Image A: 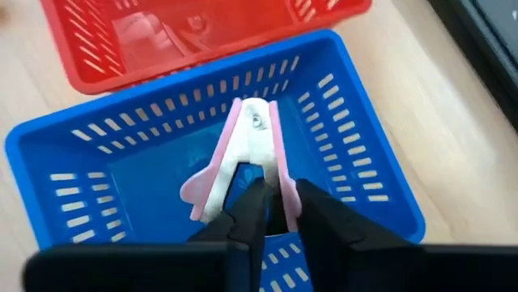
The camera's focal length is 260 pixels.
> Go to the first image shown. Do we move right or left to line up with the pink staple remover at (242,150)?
Hmm, left.
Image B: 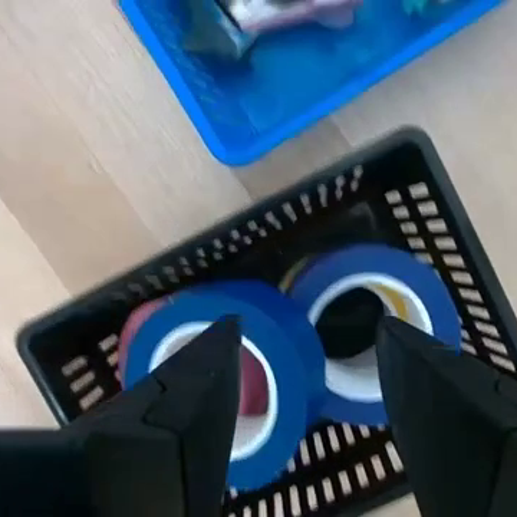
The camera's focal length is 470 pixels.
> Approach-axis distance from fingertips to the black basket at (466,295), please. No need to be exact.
About 0.06 meters along the axis.
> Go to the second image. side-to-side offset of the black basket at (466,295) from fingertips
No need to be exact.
Estimate: 0.06 meters to the right.
